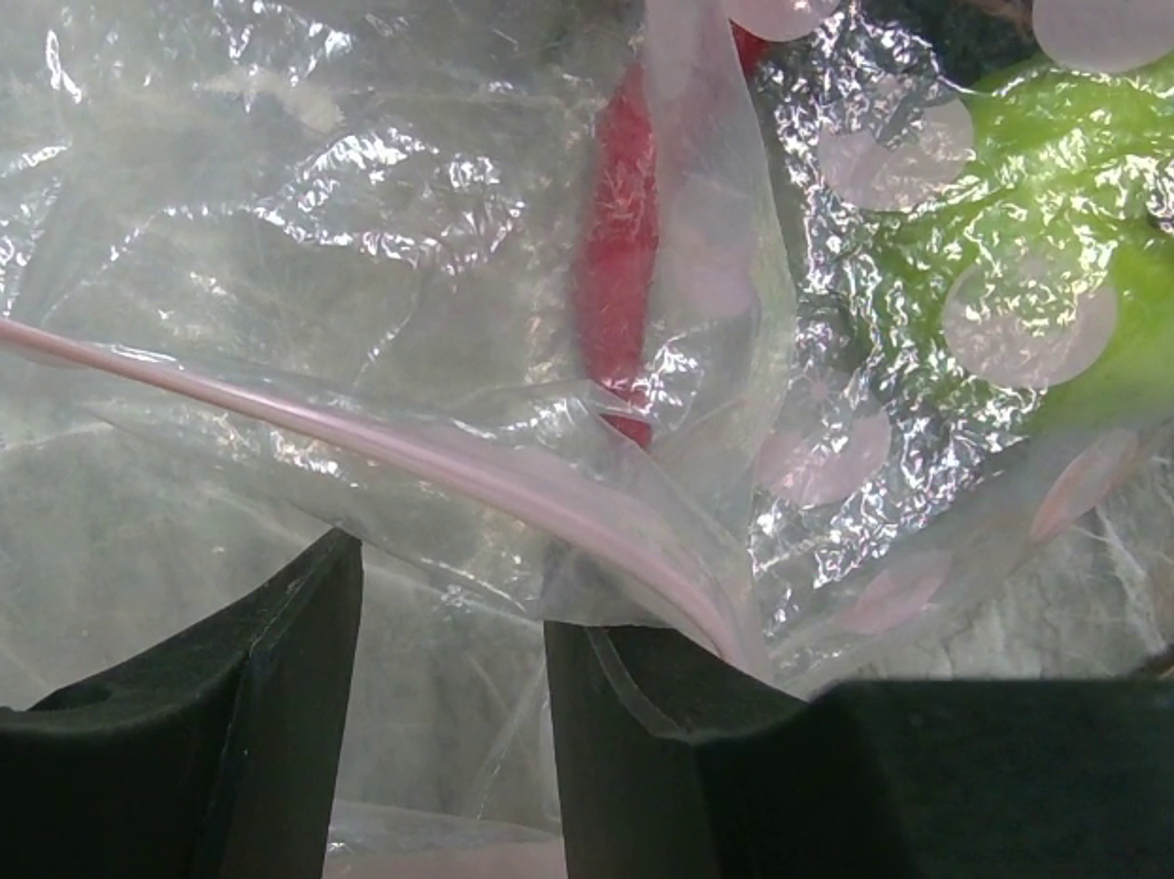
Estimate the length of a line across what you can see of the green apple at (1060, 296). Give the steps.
Real span ≈ 6.5 cm
Edges: (1048, 60), (1067, 428)
Span in the image = √((1067 - 1048)² + (428 - 60)²) = 368 px
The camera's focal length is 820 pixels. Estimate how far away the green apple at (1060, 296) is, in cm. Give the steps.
Depth = focal length · real span / span in the image = 820 · 6.5 / 368 = 14.5 cm
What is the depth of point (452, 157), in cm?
20.0
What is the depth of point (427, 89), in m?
0.20
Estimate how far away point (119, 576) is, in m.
0.20
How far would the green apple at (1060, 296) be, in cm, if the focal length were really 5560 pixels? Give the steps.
Depth = focal length · real span / span in the image = 5560 · 6.5 / 368 = 98.2 cm
